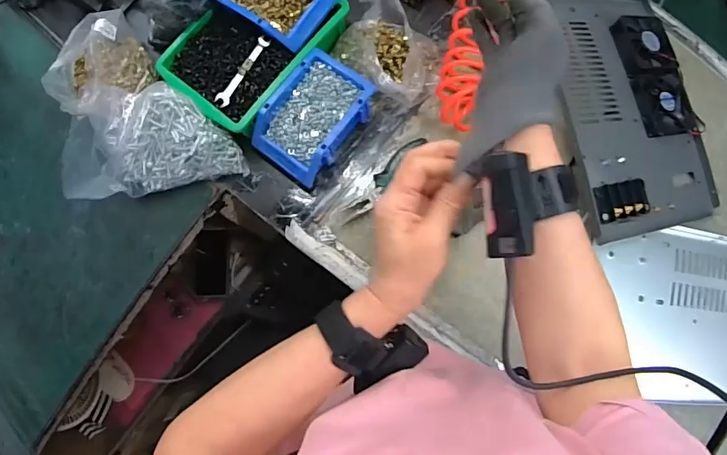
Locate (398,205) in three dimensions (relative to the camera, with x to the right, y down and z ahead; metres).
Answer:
(0.025, -0.015, 0.357)

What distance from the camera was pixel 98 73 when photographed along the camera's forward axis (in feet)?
2.059

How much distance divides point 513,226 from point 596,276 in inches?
3.61

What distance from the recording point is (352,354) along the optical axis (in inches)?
14.43

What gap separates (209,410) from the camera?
13.90 inches

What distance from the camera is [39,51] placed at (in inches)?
28.88

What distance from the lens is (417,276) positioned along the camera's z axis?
356 mm

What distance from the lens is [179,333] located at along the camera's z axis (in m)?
1.041

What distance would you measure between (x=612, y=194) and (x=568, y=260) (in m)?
0.332

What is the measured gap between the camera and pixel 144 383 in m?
1.009

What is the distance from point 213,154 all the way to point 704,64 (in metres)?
0.818

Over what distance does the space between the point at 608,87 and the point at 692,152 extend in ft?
0.586

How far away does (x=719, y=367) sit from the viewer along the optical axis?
0.627 meters

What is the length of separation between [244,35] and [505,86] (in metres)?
0.432

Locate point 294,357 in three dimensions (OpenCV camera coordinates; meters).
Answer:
(-0.050, 0.097, 0.362)

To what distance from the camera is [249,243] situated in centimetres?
101.8

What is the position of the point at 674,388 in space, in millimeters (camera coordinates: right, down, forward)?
(465, 253, 618)
